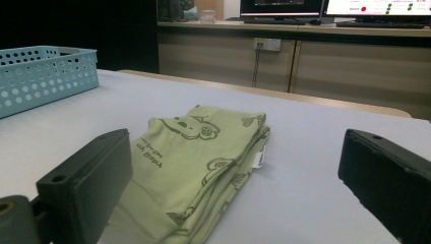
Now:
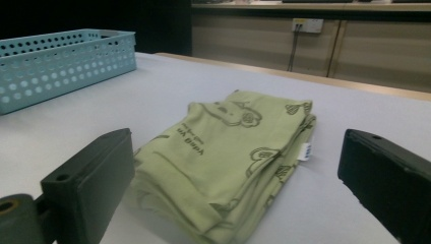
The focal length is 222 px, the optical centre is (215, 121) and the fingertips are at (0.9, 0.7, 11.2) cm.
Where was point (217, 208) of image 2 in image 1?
[173, 216]
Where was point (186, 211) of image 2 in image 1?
[142, 222]
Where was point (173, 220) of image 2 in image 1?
[129, 231]
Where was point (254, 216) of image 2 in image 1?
[209, 221]
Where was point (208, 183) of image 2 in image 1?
[165, 194]
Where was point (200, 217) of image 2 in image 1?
[156, 226]
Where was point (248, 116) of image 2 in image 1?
[207, 129]
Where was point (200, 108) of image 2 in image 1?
[160, 123]
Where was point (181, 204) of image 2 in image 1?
[137, 216]
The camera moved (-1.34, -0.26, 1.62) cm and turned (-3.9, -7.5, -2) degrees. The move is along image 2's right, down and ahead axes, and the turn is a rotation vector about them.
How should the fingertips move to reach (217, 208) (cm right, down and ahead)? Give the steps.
Match in image 1: (173, 216)
Lens distortion: small
Without the rotation = (173, 216) rotated by (3.9, 7.5, 2) degrees = (200, 196)
Disparity in x = 200 - 217 = -17 px
Pixels from centre = 200 - 215 = -15 px
Depth = (focal length · move right - pixels from centre · move ahead) / disparity = (222 · (-1.34) - (-15) · 1.62) / (-17) = (-297.48 - (-24.3)) / (-17) = -273.18 / (-17) = 16.1 cm
Right of the camera = (x - centre x) · depth / focal length = (217 - 215) · 16.1 / 222 = 0.1 cm
Down from the camera = (y - centre y) · depth / focal length = (208 - 121) · 16.1 / 222 = 6.3 cm
From the fingertips = (right, down, depth) - fingertips = (0.1, 6.3, 16.1) - (0.9, 0.7, 11.2) = (-0.8, 5.6, 4.9) cm
Would the fingertips close on that exact spot? no
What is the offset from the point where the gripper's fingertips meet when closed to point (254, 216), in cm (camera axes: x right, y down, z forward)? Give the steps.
Match in image 1: (209, 221)
Lens distortion: small
Without the rotation = (209, 221) rotated by (3.9, 7.5, 2) degrees = (235, 204)
Disparity in x = 235 - 254 = -19 px
Pixels from centre = 235 - 215 = 20 px
Depth = (focal length · move right - pixels from centre · move ahead) / disparity = (222 · (-1.34) - 20 · 1.62) / (-19) = (-297.48 - 32.4) / (-19) = -329.88 / (-19) = 17.4 cm
Right of the camera = (x - centre x) · depth / focal length = (254 - 215) · 17.4 / 222 = 3.1 cm
Down from the camera = (y - centre y) · depth / focal length = (216 - 121) · 17.4 / 222 = 7.4 cm
From the fingertips = (right, down, depth) - fingertips = (3.1, 7.4, 17.4) - (0.9, 0.7, 11.2) = (2.2, 6.7, 6.2) cm
Would the fingertips close on that exact spot? no
